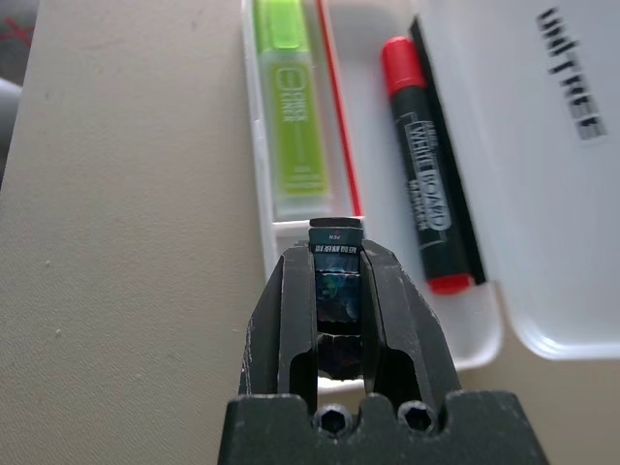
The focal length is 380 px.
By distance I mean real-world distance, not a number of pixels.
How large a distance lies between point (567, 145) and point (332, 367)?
0.371ft

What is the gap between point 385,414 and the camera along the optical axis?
0.061 meters

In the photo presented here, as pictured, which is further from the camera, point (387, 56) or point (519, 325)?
point (387, 56)

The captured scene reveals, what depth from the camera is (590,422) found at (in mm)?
157

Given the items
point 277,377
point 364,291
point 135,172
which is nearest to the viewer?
point 277,377

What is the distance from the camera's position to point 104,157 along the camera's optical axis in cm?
16.4

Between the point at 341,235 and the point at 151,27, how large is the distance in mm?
156

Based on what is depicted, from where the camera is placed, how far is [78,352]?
140 mm

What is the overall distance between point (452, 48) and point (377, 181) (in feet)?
0.253

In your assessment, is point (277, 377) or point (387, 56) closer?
point (277, 377)

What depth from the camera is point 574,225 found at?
0.130 metres

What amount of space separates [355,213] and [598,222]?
83mm

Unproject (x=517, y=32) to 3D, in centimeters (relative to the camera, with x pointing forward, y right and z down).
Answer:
(15.3, 8.6, -8.1)

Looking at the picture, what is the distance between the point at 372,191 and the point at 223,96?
84 mm

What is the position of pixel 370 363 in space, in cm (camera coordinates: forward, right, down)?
(8.8, 1.5, 3.0)

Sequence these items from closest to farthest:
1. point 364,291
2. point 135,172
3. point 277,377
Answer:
point 277,377 < point 364,291 < point 135,172

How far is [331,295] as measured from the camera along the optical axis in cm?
10.4

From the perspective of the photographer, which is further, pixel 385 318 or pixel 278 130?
pixel 278 130

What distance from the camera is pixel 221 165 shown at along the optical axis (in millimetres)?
171

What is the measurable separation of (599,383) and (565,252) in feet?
0.247

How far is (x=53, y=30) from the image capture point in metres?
0.179

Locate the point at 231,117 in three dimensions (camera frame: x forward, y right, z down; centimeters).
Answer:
(18.0, -3.5, -5.4)

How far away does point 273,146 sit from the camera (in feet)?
0.528
